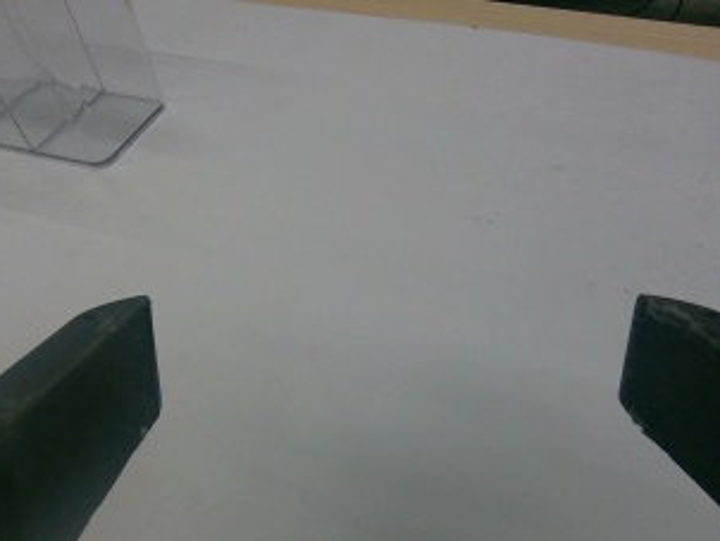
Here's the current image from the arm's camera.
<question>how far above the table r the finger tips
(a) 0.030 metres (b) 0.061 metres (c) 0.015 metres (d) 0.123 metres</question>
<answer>b</answer>
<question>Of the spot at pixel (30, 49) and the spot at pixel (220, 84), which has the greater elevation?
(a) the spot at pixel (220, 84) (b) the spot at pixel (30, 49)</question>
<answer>b</answer>
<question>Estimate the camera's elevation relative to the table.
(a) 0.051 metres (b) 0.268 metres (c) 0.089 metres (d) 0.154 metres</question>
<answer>d</answer>
